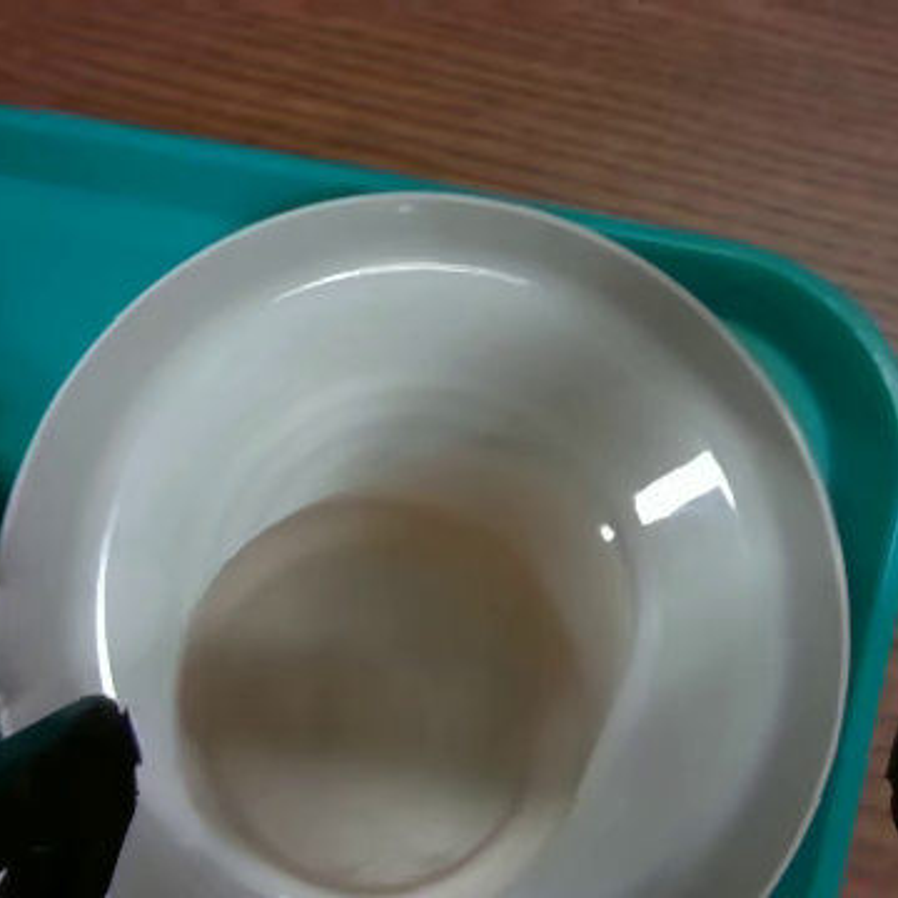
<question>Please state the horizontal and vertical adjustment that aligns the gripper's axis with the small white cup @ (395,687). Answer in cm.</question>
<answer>left 3 / down 6</answer>
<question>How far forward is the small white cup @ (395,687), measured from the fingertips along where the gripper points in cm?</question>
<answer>8</answer>
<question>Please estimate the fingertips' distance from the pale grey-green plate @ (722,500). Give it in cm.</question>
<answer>10</answer>
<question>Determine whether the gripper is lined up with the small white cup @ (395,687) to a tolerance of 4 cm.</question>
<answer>No</answer>
